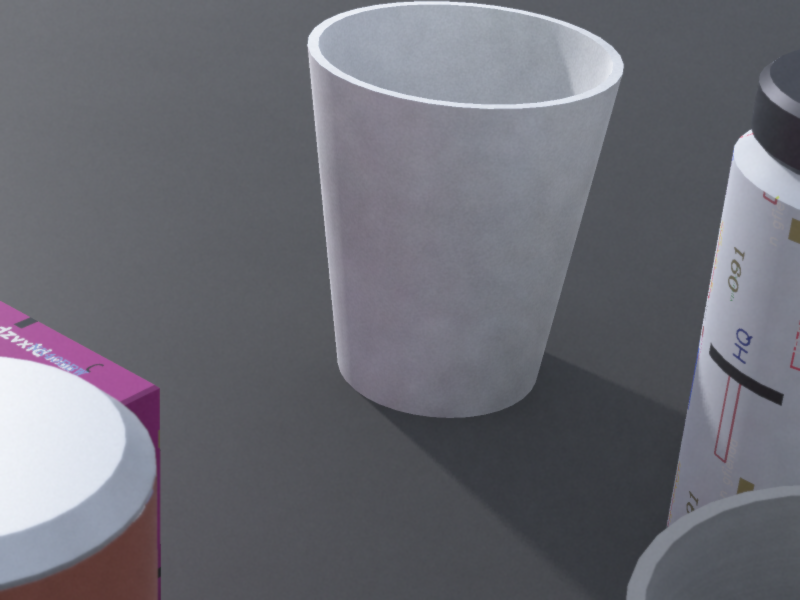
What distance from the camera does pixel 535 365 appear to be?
19.08 inches

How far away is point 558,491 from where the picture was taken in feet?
1.460

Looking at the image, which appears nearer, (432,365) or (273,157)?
(432,365)

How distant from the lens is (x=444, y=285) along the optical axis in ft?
1.467

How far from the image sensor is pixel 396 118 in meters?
0.421

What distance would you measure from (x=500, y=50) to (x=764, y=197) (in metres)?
0.165

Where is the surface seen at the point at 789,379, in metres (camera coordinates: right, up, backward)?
(0.087, -0.018, -0.353)

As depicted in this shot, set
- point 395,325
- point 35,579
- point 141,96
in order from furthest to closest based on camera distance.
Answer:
1. point 141,96
2. point 395,325
3. point 35,579

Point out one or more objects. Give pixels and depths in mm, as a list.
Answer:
- cup [453, 192]: 429 mm

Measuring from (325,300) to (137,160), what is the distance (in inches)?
5.25

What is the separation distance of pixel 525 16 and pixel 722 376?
0.531ft

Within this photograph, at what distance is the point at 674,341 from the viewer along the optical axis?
1.727 ft

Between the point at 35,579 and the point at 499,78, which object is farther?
the point at 499,78

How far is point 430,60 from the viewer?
1.627 ft

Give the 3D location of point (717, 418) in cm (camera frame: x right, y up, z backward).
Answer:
(7.5, -2.8, -37.4)

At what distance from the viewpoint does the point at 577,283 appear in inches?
22.00

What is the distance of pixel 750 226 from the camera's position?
13.84 inches

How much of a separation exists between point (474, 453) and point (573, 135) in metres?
0.097
